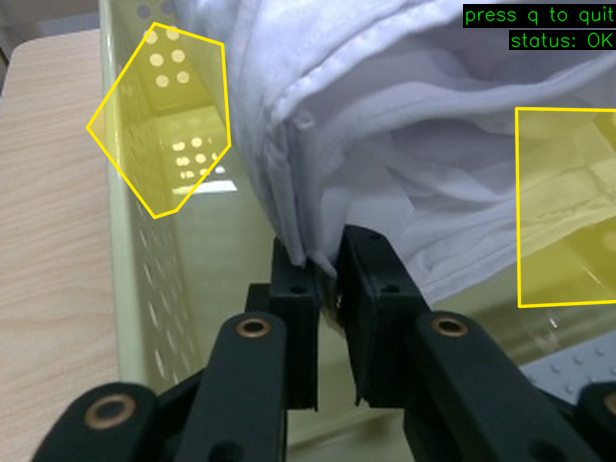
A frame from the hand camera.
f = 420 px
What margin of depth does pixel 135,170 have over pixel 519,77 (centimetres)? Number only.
4.4
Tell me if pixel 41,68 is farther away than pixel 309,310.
Yes.
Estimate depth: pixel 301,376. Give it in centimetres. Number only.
8.0
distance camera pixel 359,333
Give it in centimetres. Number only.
8.4
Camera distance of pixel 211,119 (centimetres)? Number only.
29.9
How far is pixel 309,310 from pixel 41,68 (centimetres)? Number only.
40.3
